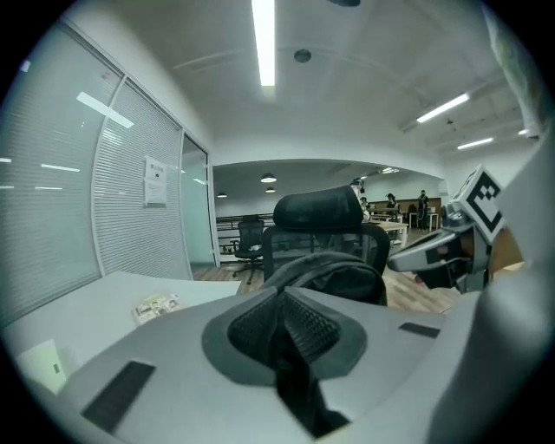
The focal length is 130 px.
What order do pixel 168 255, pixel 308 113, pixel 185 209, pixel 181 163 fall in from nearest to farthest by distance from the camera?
pixel 168 255, pixel 181 163, pixel 185 209, pixel 308 113

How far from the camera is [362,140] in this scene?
245.6 centimetres

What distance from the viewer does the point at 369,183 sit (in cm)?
372.4

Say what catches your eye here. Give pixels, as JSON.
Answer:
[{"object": "bag", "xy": [334, 271]}]

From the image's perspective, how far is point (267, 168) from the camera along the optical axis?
3.727 metres

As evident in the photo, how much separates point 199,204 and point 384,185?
211.70 inches

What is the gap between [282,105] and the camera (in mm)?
2246

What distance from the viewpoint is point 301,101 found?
2.237m

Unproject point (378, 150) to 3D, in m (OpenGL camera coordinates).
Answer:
(2.494, 1.796, -2.512)

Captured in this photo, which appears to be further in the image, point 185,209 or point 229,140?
point 229,140

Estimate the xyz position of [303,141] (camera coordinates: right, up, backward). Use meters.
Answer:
(0.523, 1.677, -2.417)

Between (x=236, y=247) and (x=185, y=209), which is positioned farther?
(x=236, y=247)

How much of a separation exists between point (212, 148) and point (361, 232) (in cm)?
294.6

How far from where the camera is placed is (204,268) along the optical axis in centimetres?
218.2

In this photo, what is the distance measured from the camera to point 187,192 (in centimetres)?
171.4

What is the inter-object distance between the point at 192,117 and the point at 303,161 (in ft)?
7.249

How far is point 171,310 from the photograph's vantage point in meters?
0.290

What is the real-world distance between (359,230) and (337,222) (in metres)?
0.081
